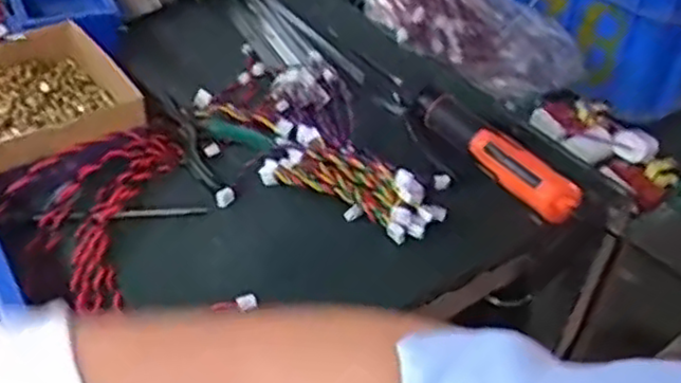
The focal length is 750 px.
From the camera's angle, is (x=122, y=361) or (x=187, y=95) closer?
(x=122, y=361)

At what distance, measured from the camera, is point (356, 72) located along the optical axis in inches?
33.15

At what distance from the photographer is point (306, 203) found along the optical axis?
68.0 centimetres

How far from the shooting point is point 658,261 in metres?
1.791

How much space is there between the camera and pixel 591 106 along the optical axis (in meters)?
0.910

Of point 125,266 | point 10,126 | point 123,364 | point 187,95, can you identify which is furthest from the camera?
point 187,95

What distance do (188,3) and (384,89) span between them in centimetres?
31.4

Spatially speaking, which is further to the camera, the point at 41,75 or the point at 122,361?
the point at 41,75

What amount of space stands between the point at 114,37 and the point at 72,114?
127 mm

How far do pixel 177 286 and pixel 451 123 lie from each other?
32.0 centimetres

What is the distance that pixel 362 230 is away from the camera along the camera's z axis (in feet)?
2.190

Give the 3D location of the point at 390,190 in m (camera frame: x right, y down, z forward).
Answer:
(0.046, -0.001, 0.685)

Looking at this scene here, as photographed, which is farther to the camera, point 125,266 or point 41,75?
point 41,75

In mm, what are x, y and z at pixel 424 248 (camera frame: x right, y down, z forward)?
(75, 50, 670)

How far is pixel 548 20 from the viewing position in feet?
3.143

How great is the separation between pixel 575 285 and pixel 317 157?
1.059ft

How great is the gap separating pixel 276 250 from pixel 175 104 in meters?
0.220

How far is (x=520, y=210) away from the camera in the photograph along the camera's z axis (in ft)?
2.358

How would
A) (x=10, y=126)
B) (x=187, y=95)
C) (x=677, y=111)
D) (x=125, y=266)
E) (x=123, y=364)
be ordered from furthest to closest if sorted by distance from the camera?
(x=677, y=111) > (x=187, y=95) > (x=10, y=126) > (x=125, y=266) > (x=123, y=364)

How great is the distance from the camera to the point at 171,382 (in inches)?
14.34

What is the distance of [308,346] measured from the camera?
1.260 feet

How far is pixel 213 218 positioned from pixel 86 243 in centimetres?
11.0

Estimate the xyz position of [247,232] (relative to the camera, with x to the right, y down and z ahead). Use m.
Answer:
(-0.081, 0.036, 0.661)
